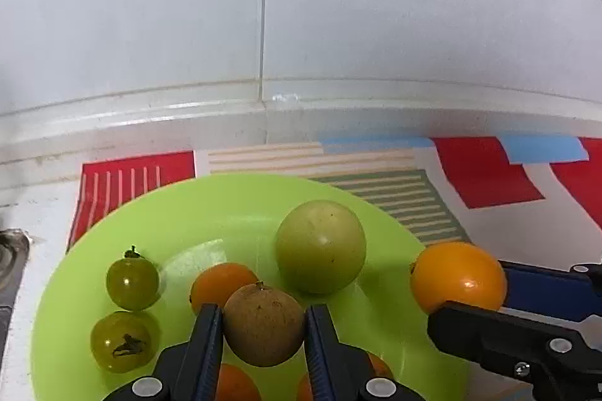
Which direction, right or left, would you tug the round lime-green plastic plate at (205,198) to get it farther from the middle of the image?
Left

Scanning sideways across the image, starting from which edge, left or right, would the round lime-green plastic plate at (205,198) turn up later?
Right

